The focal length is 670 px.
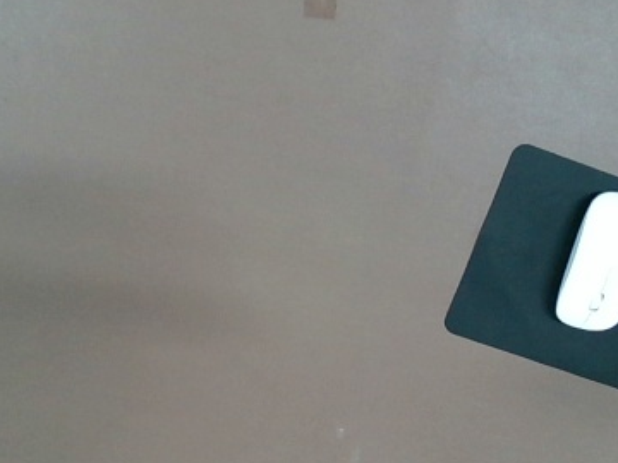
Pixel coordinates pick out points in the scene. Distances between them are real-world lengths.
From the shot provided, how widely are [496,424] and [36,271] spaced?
1.325 feet

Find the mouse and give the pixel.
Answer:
[603, 261]

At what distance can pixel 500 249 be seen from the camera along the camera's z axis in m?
0.535

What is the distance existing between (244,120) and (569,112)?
0.818ft

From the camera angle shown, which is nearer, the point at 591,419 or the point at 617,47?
the point at 617,47

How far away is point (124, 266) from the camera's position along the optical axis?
53.5cm

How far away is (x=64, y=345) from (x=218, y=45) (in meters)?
0.274

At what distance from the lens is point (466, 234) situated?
0.532 m

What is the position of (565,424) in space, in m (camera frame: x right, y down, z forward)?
(0.219, 0.165, 0.561)

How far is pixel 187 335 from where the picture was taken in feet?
1.788

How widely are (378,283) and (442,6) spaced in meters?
0.217

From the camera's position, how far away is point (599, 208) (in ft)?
1.685

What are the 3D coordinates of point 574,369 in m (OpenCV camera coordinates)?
(0.221, 0.116, 0.552)

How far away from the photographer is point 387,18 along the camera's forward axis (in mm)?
503

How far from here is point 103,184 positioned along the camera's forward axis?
523mm

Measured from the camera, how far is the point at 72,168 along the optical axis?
52.1cm

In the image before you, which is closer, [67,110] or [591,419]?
[67,110]
